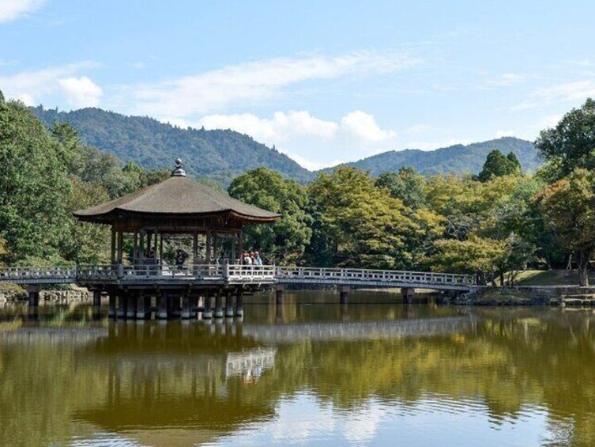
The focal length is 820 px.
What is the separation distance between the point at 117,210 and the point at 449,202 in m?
33.4

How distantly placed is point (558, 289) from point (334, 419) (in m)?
33.0

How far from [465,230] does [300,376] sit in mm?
39284

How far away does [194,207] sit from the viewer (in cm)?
3461

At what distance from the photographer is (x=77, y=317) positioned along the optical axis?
124 ft

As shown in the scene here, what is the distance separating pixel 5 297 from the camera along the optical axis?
48041mm

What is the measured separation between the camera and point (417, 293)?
180ft

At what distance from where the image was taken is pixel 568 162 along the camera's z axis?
2308 inches

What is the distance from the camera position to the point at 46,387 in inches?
768

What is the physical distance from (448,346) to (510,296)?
1952cm

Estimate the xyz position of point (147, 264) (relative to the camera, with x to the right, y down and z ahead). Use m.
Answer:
(-6.41, 1.75, 35.27)

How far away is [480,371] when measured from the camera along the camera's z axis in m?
22.0

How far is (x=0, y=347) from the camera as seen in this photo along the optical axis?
86.5 ft

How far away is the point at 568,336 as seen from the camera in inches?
1193

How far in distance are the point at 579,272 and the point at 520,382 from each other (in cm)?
2974

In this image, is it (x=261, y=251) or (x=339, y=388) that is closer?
(x=339, y=388)

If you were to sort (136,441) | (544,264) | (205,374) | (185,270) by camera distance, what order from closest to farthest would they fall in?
(136,441)
(205,374)
(185,270)
(544,264)

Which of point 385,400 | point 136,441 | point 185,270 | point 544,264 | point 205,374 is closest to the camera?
point 136,441

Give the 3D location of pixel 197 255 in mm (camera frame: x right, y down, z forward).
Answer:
(-4533, 1428, 37300)

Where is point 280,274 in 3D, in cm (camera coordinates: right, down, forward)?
(-85, 258, 4208)

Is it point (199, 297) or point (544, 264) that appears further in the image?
point (544, 264)

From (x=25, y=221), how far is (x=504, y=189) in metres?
35.3

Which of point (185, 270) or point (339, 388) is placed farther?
point (185, 270)
